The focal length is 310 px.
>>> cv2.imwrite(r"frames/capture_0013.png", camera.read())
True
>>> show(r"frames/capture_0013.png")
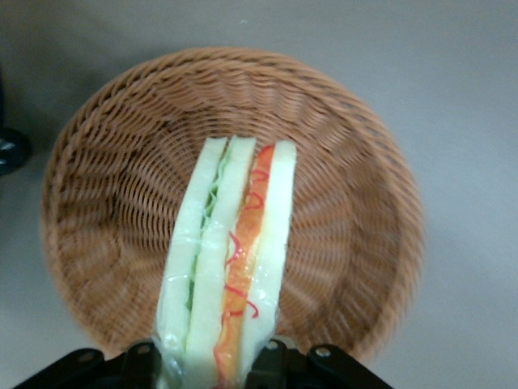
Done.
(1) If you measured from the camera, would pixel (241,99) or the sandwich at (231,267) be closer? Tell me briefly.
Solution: The sandwich at (231,267) is nearer.
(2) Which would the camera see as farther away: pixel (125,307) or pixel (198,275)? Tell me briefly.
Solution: pixel (125,307)
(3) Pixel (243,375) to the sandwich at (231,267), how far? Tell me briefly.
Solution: My estimate is 35 millimetres.
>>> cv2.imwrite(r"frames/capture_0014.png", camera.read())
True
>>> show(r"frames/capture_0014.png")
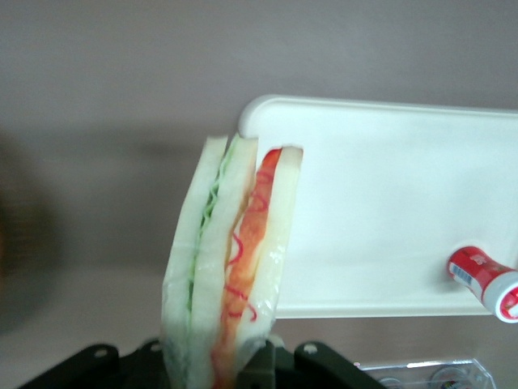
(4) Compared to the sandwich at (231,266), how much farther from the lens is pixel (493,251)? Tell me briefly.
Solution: Approximately 292 millimetres.
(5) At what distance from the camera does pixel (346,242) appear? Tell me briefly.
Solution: Roughly 383 millimetres.
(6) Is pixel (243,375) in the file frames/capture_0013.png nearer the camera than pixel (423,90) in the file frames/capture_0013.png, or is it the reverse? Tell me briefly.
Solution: Pixel (243,375) in the file frames/capture_0013.png is closer to the camera.
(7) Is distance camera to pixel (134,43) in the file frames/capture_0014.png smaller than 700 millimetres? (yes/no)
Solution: Yes.
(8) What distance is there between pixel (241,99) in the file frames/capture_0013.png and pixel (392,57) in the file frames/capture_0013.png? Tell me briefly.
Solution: Roughly 125 millimetres.
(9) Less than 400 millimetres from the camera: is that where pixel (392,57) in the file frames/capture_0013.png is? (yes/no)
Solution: Yes.
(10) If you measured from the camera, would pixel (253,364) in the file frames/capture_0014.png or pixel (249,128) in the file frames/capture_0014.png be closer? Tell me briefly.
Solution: Pixel (253,364) in the file frames/capture_0014.png is closest.
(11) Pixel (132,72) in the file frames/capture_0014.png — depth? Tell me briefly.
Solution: It's roughly 307 millimetres from the lens.
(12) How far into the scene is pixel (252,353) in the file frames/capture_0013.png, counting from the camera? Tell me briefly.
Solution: Close to 104 millimetres.
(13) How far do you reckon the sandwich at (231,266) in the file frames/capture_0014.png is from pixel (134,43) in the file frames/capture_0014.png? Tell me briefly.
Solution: Just about 276 millimetres.
